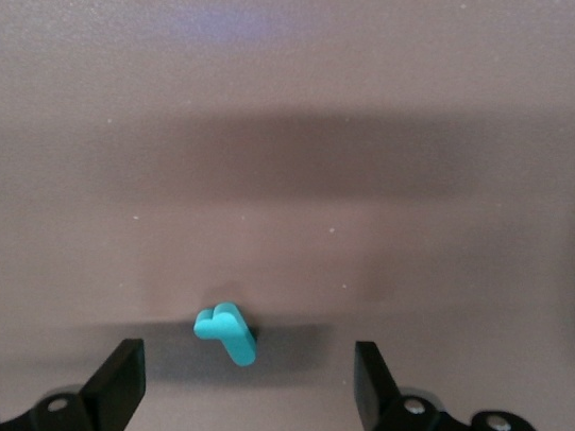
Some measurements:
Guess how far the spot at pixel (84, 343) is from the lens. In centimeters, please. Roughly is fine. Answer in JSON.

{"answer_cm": 16}

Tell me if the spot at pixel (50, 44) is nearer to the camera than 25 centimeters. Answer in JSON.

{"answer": true}

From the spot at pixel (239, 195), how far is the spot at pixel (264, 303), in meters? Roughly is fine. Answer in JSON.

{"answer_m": 0.04}

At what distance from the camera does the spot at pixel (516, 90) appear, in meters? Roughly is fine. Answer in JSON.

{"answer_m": 0.14}

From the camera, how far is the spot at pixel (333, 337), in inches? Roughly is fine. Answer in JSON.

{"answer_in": 7}

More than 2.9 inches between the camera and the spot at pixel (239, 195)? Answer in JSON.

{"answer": true}

